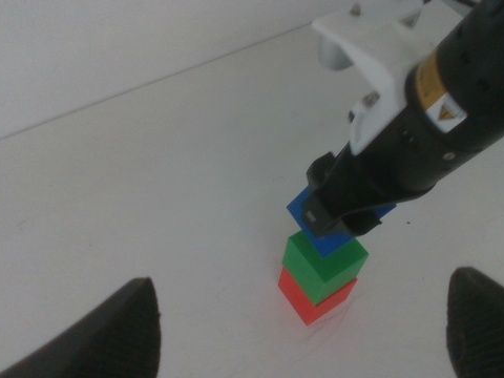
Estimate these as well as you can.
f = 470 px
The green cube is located 268 millimetres from the end effector's fingertips.
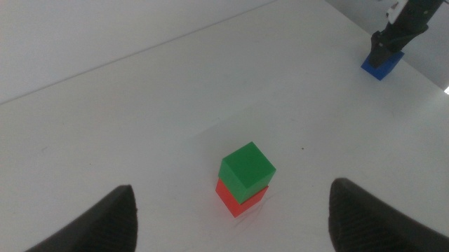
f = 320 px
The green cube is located 282 millimetres from the end effector's fingertips.
